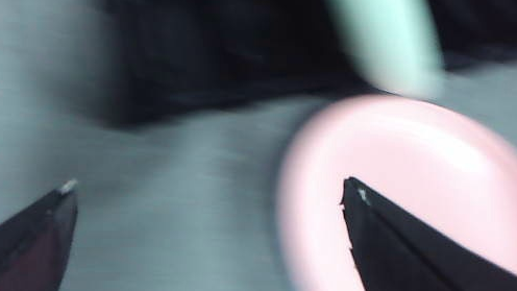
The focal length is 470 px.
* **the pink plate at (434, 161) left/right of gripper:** Right.
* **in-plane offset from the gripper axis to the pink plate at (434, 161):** 17.4 centimetres right; 11.9 centimetres down.
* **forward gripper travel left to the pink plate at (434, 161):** 22.3 centimetres.
